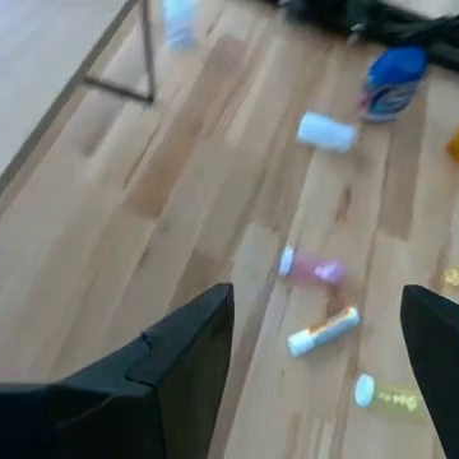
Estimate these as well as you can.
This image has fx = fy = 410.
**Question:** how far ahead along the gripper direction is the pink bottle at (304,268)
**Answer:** roughly 0.291 m

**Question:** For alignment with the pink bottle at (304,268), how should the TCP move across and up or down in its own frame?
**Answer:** right: 0.005 m, down: 0.124 m

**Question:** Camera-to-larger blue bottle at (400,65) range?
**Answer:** roughly 0.461 m

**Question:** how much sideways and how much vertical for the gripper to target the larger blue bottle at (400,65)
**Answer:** right: 0.115 m, up: 0.075 m

